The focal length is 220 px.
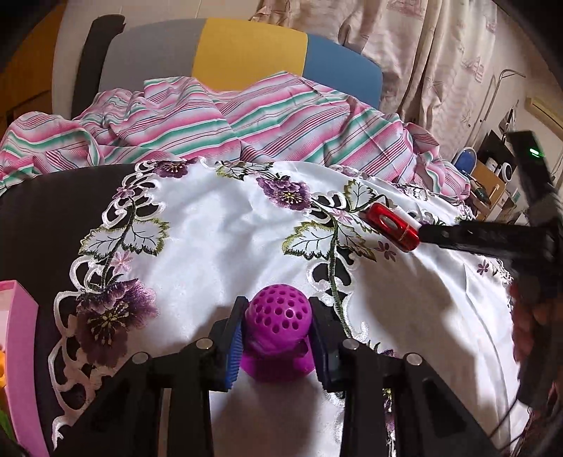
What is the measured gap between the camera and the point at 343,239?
0.637ft

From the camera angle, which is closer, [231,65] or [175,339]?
[175,339]

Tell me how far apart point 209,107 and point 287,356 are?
479mm

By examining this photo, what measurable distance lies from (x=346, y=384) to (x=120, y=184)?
0.251 m

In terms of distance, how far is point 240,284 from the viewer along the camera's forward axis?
13.7 cm

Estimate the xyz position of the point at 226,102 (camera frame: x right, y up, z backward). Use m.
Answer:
(-0.127, 0.365, -0.454)

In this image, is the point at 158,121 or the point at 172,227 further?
the point at 158,121

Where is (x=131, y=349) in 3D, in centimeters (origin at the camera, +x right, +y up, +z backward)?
(-7.7, -5.5, -8.6)

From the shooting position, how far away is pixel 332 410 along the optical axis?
0.089 metres

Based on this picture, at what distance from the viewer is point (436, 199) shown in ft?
1.224

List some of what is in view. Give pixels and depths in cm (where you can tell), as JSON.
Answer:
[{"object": "red cylinder", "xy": [392, 227], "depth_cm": 21.9}, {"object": "white embroidered cloth", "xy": [218, 229], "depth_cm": 16.7}, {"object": "purple perforated dome-shaped toy", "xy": [278, 330], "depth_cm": 8.5}, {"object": "pink box", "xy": [21, 352]}, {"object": "chair", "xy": [246, 53]}]

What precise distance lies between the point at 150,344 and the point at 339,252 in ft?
0.513

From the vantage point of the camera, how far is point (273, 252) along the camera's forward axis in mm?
160

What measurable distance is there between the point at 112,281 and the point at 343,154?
0.468m

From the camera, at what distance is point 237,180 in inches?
8.55

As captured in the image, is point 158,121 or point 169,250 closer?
point 169,250

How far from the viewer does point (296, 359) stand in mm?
90

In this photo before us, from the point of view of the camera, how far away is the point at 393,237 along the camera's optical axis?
0.223m
